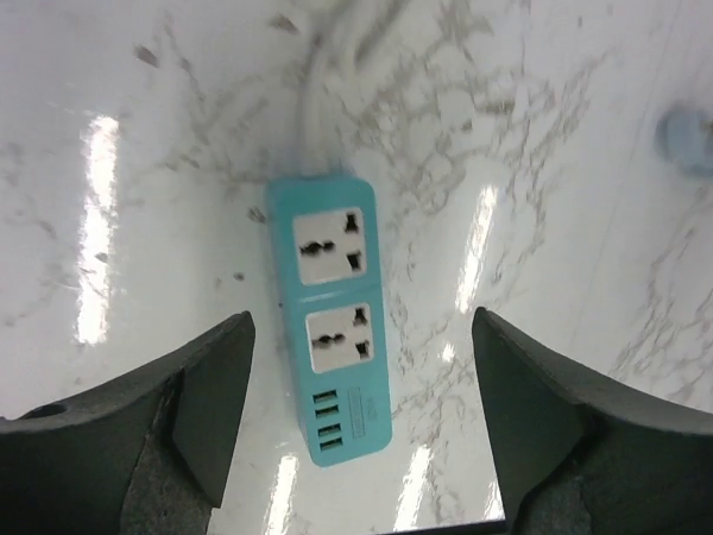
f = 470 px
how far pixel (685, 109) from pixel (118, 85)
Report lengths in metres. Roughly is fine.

about 0.35 meters

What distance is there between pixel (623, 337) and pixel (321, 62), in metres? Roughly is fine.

about 0.30 meters

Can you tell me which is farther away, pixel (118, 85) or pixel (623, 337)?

pixel (623, 337)

